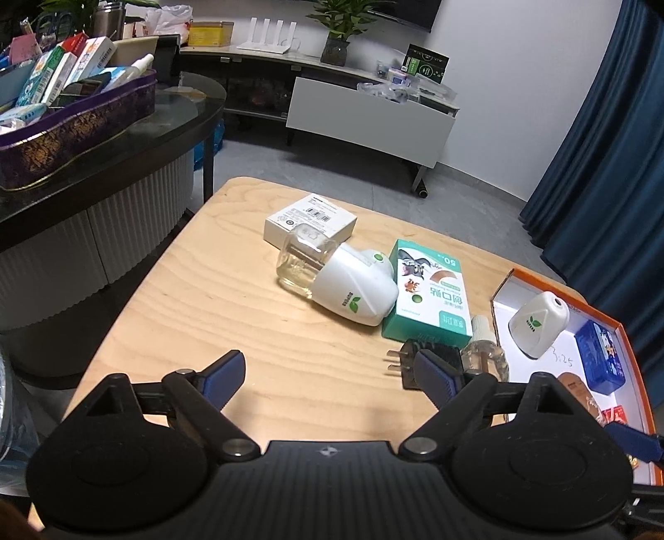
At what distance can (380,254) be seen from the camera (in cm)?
24.6

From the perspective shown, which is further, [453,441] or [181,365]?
[181,365]

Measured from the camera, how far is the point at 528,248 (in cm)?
130.9

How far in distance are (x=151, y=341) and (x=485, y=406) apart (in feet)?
0.670

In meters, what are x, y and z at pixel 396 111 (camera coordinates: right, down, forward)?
(0.236, -0.623, 0.975)

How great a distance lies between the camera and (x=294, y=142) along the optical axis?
1.361 meters

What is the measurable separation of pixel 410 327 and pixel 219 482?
199 mm

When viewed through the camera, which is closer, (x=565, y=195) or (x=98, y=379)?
(x=98, y=379)

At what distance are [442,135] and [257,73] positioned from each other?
771 millimetres

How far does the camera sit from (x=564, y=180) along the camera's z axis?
3.792 ft

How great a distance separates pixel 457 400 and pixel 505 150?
1.760 meters

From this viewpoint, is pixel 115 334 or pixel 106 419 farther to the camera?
pixel 115 334

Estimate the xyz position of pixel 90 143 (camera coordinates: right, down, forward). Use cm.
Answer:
(-25.1, -14.6, 22.3)

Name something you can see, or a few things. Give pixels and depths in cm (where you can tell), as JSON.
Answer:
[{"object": "green box", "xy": [430, 290], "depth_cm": 24.8}, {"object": "wooden table", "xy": [216, 316], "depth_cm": 21.8}, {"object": "white box", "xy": [310, 220]}, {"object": "dark counter", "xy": [124, 145], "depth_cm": 25.3}, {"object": "clear bottle", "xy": [299, 266]}]

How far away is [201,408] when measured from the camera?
2.96 inches

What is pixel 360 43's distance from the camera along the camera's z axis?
1119mm

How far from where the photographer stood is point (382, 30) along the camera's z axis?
3.454 feet

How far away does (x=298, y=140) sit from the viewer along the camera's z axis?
4.541 feet
